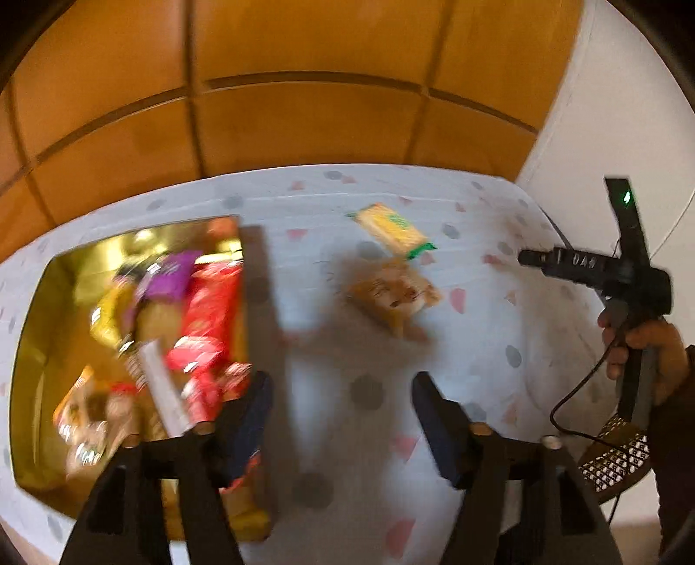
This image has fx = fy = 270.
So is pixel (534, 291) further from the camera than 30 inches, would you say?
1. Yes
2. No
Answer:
2. No
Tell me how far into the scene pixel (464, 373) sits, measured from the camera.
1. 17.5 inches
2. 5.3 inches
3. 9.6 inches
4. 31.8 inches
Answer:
3. 9.6 inches
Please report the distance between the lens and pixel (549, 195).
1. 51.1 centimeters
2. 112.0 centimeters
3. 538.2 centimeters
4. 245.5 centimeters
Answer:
1. 51.1 centimeters
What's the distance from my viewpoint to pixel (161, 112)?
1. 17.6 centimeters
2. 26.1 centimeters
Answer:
2. 26.1 centimeters
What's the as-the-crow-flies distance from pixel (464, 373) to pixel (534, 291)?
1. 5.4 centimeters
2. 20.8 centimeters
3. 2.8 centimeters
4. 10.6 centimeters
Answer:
2. 20.8 centimeters
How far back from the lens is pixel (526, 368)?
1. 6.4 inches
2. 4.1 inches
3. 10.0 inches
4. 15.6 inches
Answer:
3. 10.0 inches
